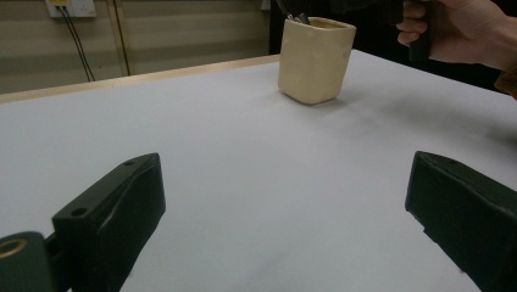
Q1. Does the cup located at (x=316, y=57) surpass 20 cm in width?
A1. No

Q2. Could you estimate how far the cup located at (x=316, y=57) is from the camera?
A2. Close to 35.0 cm.

